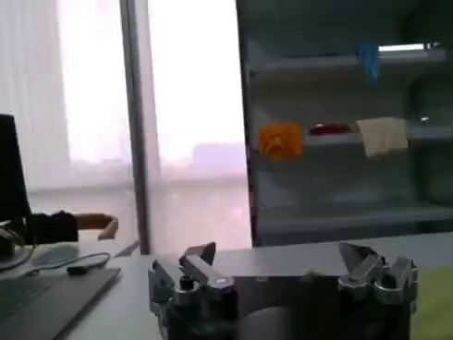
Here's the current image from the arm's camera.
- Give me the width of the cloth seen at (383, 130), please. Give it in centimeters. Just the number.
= 20
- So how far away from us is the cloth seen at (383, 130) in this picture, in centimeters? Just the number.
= 131
